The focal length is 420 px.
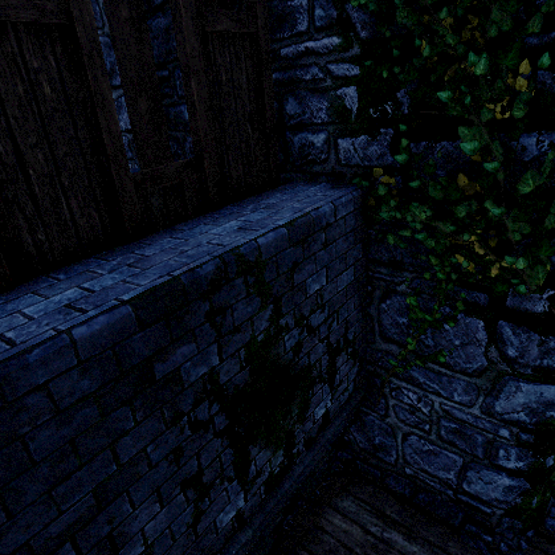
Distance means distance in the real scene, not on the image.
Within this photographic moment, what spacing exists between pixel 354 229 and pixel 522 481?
3.28 m

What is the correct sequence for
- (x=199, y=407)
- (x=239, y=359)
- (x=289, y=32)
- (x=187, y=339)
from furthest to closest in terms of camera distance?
1. (x=289, y=32)
2. (x=239, y=359)
3. (x=199, y=407)
4. (x=187, y=339)

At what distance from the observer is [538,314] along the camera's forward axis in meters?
3.82

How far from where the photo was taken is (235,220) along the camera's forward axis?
367 cm

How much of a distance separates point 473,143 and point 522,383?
7.57 feet

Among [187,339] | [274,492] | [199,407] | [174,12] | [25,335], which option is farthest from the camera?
[274,492]

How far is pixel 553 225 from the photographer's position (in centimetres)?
351

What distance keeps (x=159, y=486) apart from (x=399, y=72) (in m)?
3.76

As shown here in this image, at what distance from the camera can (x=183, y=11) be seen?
3.42 m

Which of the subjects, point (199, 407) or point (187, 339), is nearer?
point (187, 339)

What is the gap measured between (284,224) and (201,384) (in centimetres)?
142

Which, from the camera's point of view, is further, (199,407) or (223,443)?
(223,443)

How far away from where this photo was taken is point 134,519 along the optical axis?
100 inches

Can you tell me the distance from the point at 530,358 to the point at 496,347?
0.98 feet

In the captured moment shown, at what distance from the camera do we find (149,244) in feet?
10.7

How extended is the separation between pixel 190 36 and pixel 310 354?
114 inches

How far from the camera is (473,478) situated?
4857mm

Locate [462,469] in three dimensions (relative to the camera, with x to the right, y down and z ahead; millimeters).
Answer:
(2174, 2276, 4911)

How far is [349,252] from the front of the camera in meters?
4.38

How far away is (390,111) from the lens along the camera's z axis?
161 inches

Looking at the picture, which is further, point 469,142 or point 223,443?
point 469,142

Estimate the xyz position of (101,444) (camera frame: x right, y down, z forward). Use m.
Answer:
(-0.99, 0.94, 2.27)

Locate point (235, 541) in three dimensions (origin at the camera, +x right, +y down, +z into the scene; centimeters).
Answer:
(-37, 230, 351)
